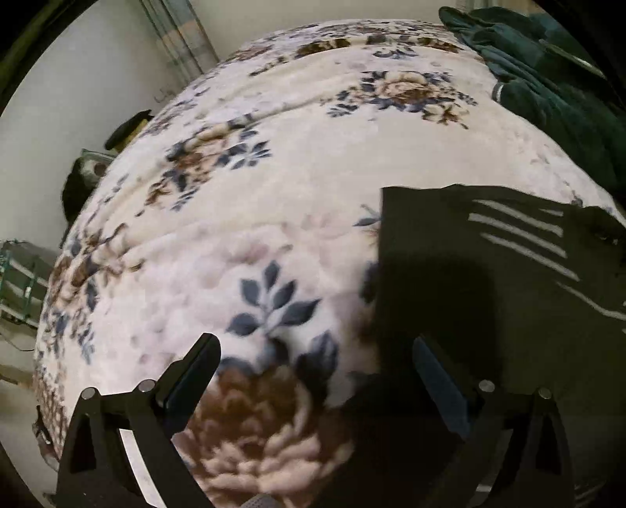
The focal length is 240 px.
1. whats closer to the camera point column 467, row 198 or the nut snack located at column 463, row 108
Not found.
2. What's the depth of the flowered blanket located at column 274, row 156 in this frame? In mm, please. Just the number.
252
